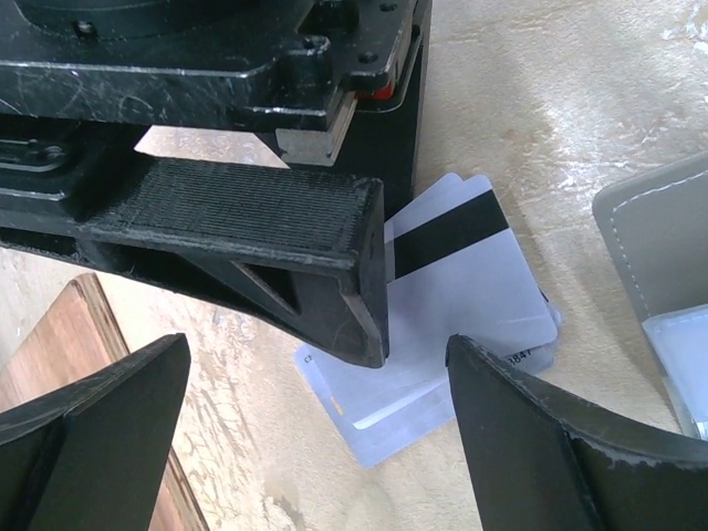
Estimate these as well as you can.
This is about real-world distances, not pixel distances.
how far is it pixel [539, 61] to pixel [227, 355]

18.5 centimeters.

Range to pixel [310, 176]?

8.9 centimeters.

Judge whether pixel [157, 207] lies more than 7 centimeters away from the camera.

Yes.

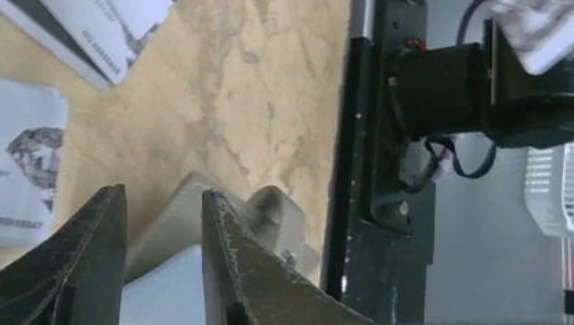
how far is it pixel [458, 257] to pixel [71, 246]

49.2 centimeters.

Range to pixel [71, 246]?

9.8 centimeters.

Judge whether pixel [255, 299] lies more than 6 centimeters away from the camera.

Yes.

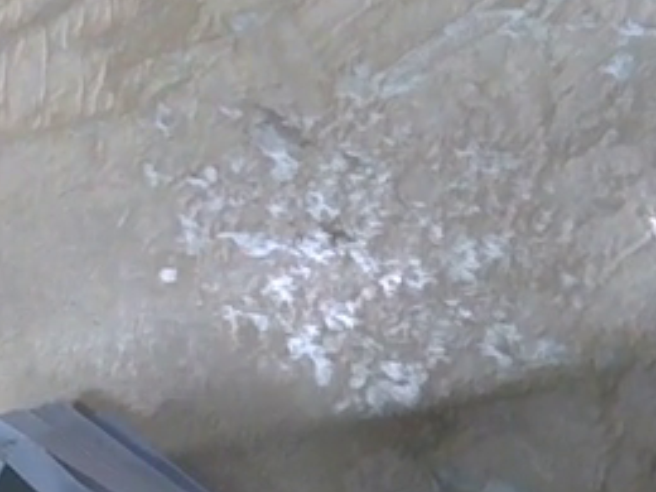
how far is it pixel [200, 82] to pixel [306, 99]

1.9 centimeters.

Range to pixel [97, 301]?

18.4 centimeters.

Judge whether pixel [200, 82] lies more than 10 centimeters away from the camera.

Yes.

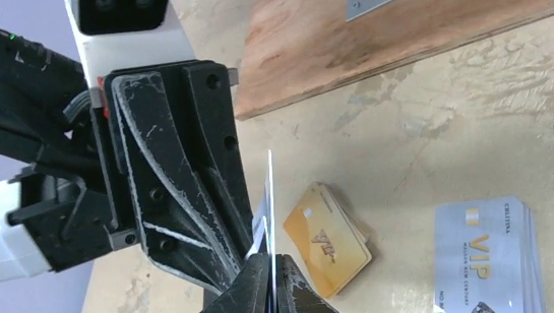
how far is it pixel [99, 19] to pixel [401, 133]

24.1 centimeters.

Range to pixel [369, 3]?

41.3 centimeters.

Judge whether pixel [401, 133] lies more than 20 centimeters away from the camera.

Yes.

